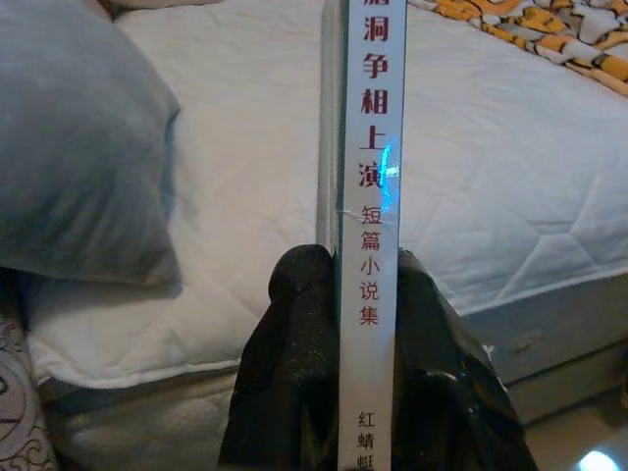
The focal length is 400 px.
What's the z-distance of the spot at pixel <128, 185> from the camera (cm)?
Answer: Around 35 cm
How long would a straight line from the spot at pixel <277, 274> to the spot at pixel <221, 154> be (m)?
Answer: Around 0.49 m
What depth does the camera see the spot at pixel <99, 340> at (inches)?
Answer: Around 14 in
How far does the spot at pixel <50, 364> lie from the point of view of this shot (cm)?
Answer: Around 34 cm
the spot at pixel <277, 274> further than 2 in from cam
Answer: Yes
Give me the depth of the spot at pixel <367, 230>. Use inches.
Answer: Around 3 in
